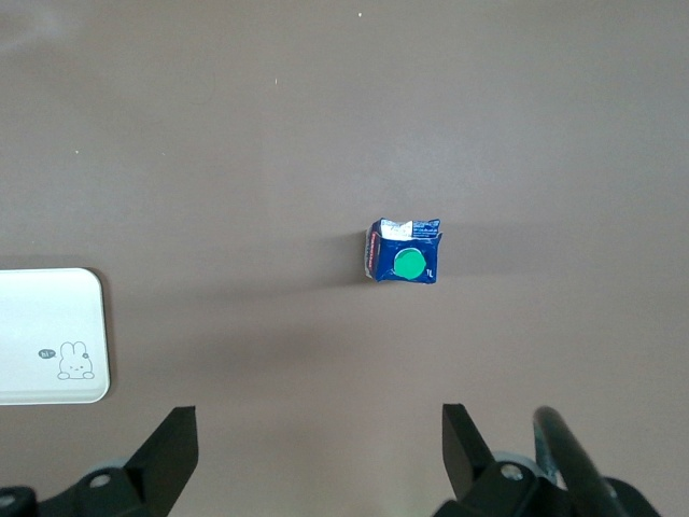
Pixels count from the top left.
[request] What's the distance to point column 8, row 349 from the camera position, in m?
[reply] 0.664 m
[request] How far is point column 380, row 45 away from point column 41, row 122, in m?
[reply] 0.532 m
[request] How far away from the viewer does point column 360, row 293 sit, in m?
[reply] 0.654 m
